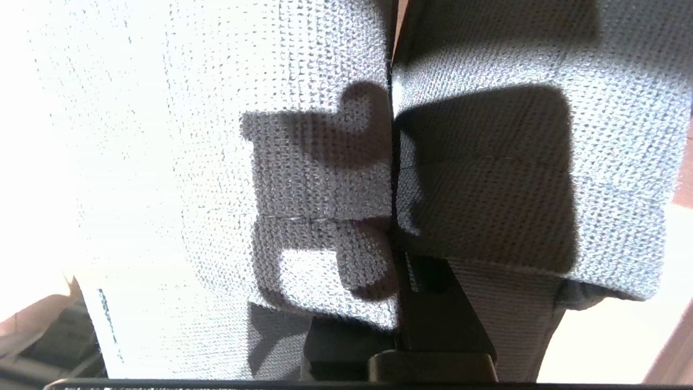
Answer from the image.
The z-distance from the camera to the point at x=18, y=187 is 0.480 metres.
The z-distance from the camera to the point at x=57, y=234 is 0.496 metres.
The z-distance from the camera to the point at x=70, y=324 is 0.402 metres.
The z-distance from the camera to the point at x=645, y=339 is 0.435 metres.
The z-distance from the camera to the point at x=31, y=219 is 0.491 metres.
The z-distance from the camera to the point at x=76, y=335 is 0.399 metres.
